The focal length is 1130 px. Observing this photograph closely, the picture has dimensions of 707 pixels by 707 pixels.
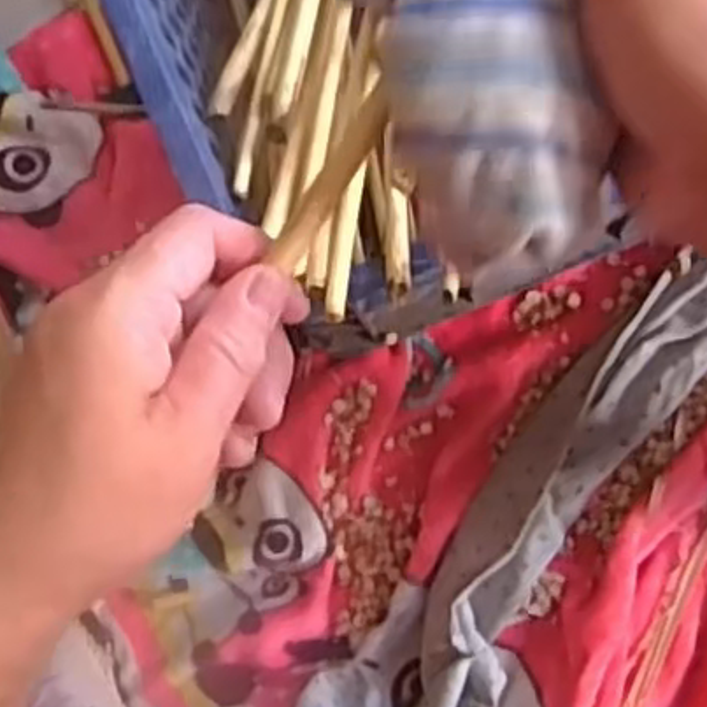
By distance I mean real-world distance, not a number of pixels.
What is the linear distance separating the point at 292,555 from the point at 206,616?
3.60 inches

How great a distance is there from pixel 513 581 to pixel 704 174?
496mm

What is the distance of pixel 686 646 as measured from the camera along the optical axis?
2.417ft

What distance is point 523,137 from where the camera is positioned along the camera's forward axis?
28.3cm

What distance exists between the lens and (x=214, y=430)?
30.8cm

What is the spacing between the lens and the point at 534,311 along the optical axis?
775mm

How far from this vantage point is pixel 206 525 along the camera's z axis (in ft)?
2.524

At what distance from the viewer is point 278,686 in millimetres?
779

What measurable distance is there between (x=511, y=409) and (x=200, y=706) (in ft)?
0.993

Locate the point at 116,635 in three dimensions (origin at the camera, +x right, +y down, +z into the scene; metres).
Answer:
(-0.168, 0.202, 0.788)

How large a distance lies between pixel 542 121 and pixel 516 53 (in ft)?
0.057

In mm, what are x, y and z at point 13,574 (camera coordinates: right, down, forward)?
(-89, 58, 292)

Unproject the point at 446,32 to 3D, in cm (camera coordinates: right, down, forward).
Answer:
(2.3, -7.6, 28.2)

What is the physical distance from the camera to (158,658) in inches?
30.93

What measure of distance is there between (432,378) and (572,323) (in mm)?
102

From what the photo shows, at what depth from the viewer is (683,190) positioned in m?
0.290

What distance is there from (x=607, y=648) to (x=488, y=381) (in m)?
0.195

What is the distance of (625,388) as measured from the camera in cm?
74.1
